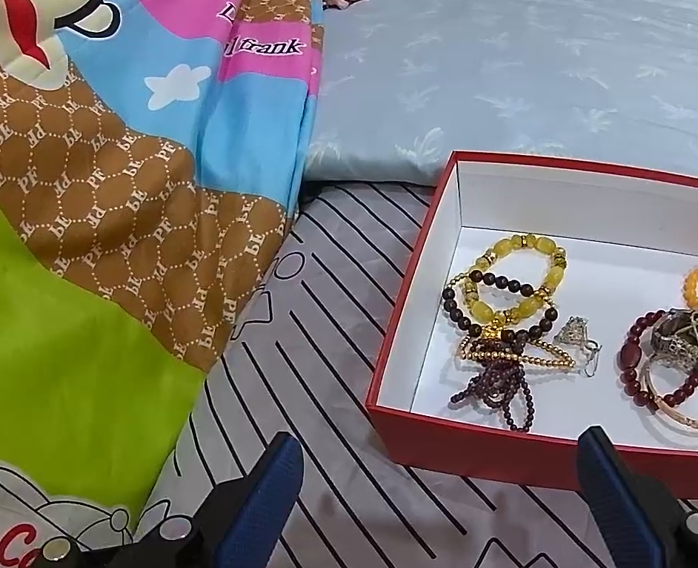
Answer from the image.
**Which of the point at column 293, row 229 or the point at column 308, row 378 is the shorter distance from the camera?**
It looks like the point at column 308, row 378 is nearer.

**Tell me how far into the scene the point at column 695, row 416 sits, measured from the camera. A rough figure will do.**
Approximately 19 centimetres.

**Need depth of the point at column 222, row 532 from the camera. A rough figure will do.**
8 centimetres or so.

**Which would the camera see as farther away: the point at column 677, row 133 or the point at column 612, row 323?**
I think the point at column 677, row 133.

